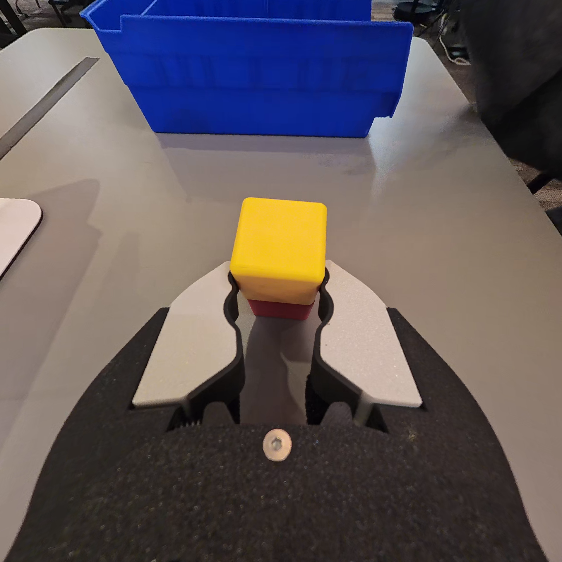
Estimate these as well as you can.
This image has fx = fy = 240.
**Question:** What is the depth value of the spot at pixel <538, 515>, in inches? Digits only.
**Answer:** 4.9

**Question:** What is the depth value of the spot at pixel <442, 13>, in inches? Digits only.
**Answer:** 95.2

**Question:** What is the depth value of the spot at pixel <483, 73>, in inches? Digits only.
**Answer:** 11.1

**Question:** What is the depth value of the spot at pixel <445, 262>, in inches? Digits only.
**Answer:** 8.0

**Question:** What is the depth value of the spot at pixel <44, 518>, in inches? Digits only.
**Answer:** 1.7

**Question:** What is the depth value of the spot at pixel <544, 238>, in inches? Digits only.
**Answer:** 8.5

